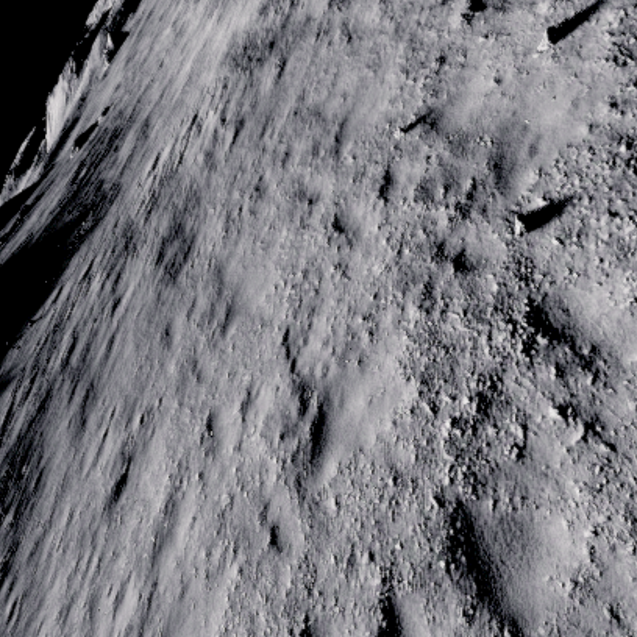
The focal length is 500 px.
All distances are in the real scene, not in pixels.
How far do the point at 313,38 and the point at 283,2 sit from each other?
520cm

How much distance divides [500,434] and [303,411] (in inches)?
114

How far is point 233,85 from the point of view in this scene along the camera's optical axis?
17.1m

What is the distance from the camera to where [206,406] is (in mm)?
9145

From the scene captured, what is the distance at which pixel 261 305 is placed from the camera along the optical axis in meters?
9.21

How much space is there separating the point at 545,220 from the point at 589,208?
421 mm

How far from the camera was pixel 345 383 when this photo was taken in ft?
22.1

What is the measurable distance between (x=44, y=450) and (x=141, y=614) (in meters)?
8.83

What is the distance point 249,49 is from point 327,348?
14.9 m

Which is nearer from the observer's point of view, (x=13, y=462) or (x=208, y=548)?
(x=208, y=548)

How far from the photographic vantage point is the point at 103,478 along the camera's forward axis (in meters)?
11.1

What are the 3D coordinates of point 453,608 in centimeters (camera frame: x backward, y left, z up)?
(-464, -113, -248)

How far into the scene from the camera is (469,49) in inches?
303

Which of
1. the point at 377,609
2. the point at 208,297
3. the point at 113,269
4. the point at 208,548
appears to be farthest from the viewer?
the point at 113,269

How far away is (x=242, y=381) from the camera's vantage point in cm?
860

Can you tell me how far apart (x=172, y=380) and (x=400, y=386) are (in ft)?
20.5

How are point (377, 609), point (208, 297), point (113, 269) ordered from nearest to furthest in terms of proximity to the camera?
point (377, 609), point (208, 297), point (113, 269)

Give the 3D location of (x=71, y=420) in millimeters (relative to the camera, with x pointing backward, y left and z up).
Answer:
(-14303, 7348, -3004)

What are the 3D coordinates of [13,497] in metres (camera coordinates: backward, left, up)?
(-14.91, 9.45, -5.50)

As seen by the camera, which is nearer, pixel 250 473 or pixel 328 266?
pixel 250 473

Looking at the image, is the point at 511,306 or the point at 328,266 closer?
the point at 511,306

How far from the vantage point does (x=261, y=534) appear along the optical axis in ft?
22.1

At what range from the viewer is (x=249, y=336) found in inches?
358
